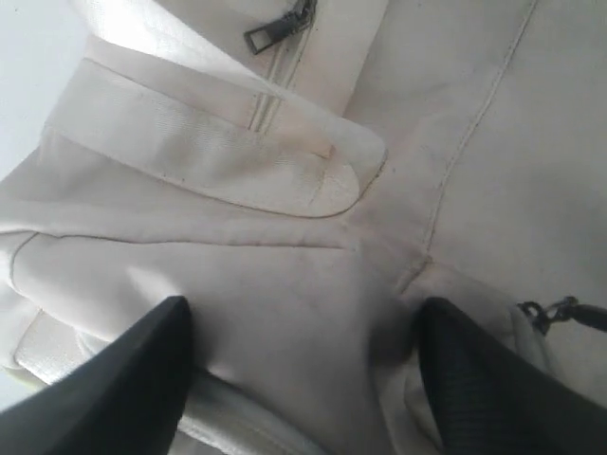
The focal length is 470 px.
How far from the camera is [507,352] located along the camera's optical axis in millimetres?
90

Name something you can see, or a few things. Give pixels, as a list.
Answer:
- pocket zipper (279, 27)

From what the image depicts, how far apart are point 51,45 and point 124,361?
231 millimetres

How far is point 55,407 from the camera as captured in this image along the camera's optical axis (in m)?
0.070

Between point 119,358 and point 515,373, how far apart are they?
0.070 m

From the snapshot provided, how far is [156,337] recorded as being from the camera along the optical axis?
0.308ft

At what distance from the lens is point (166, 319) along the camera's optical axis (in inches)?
3.97

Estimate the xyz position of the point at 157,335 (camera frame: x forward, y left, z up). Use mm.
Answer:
(95, 29, -26)

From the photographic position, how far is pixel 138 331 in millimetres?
95

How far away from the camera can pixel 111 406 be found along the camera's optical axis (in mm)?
73

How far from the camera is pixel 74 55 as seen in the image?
0.255m

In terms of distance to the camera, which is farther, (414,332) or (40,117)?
(40,117)

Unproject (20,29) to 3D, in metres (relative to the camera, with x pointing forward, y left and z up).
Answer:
(0.255, 0.153, 0.096)

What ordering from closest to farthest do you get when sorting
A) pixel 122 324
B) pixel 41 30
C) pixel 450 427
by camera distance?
pixel 450 427 → pixel 122 324 → pixel 41 30

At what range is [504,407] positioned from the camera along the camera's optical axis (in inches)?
2.96

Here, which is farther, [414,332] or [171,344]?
[414,332]

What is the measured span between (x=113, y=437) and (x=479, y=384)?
6.3 cm
